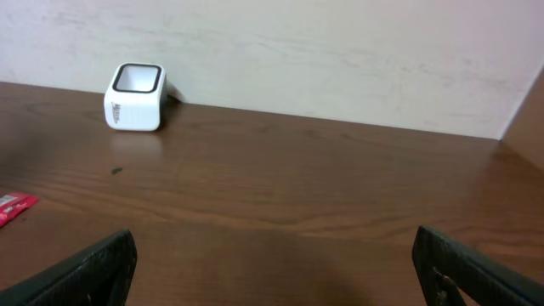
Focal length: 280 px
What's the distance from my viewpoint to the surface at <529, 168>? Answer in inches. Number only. 21.2
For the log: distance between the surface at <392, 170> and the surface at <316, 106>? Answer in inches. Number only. 8.6
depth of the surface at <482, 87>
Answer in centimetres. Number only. 57.7
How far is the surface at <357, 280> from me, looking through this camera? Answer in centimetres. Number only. 27.7
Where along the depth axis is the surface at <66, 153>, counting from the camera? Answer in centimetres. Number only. 40.1
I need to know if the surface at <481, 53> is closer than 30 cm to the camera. No.
